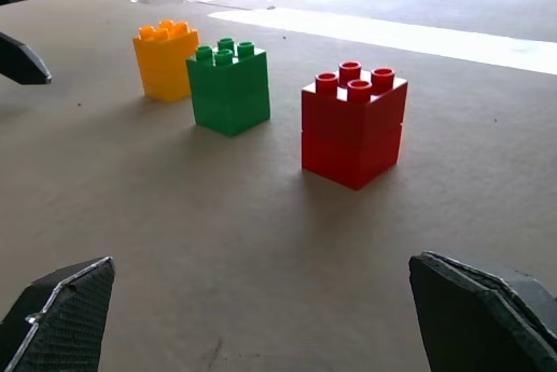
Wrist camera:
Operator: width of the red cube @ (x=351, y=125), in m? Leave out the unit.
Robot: 0.043
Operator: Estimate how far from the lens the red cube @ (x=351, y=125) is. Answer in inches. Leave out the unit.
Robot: 6.6
